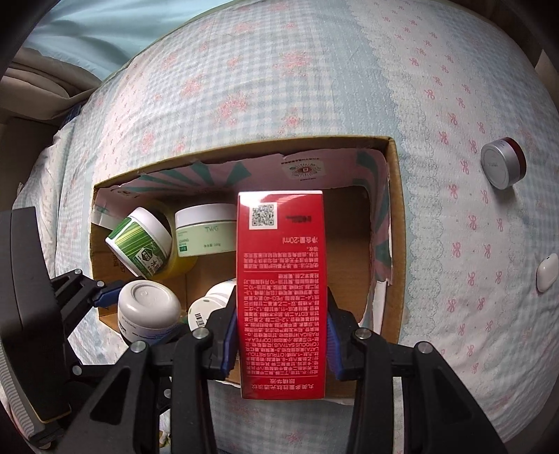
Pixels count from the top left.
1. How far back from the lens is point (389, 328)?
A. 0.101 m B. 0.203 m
A.
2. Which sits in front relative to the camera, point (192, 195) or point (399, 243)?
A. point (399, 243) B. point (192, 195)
A.
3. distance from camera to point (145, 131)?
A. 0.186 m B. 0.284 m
B.
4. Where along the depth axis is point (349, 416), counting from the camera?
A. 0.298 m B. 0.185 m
B.
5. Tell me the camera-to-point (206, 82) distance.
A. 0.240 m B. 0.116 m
A.
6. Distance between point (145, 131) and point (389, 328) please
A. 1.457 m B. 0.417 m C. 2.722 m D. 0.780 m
B.
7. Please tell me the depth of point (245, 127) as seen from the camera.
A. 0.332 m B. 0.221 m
B.
